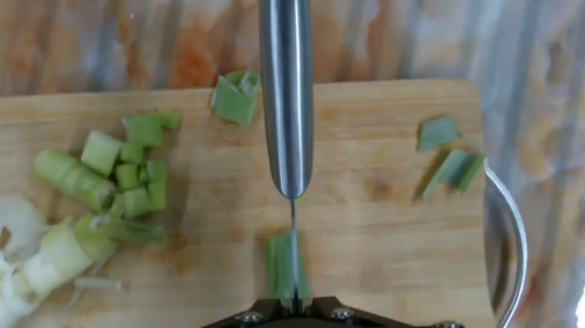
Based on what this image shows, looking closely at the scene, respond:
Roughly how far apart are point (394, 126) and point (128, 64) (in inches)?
7.16

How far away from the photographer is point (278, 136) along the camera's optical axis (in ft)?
0.546

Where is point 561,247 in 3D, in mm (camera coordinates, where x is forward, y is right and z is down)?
(357, 185, 58)

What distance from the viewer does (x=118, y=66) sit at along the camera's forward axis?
0.353 meters

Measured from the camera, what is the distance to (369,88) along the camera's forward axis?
34.0cm

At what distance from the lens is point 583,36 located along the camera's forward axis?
363mm

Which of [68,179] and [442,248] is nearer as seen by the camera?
[68,179]

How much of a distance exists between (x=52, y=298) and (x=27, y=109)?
0.121m

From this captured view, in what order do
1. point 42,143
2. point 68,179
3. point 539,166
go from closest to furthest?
point 68,179 < point 42,143 < point 539,166

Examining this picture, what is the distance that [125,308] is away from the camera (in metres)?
0.330

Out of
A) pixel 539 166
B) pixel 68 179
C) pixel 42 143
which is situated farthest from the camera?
pixel 539 166

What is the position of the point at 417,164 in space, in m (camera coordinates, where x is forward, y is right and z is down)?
(0.339, 0.082, 0.000)

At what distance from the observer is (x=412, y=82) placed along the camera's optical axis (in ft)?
1.120

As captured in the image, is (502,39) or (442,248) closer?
(442,248)

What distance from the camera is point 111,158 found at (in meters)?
0.321

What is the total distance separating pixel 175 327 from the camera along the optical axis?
33.0cm

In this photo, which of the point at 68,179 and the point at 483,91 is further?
the point at 483,91

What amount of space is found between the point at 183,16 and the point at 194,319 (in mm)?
200

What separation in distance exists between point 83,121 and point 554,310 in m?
0.338

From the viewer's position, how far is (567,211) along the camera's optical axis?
1.175 ft

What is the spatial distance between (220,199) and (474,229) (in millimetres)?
166

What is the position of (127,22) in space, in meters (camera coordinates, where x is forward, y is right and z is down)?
(0.355, -0.110, -0.095)

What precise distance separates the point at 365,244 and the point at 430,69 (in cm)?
12.8
